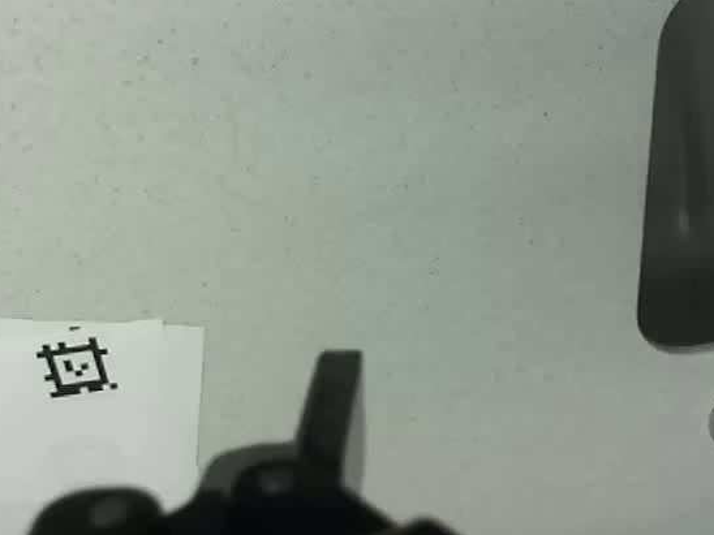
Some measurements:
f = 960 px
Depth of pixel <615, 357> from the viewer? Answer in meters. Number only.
0.640
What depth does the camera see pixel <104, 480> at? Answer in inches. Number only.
25.8
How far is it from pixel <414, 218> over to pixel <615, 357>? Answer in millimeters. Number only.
183
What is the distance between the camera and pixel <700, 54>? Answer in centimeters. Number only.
69.7
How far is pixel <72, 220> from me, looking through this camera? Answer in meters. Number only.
0.550
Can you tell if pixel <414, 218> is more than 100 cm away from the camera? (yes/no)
no
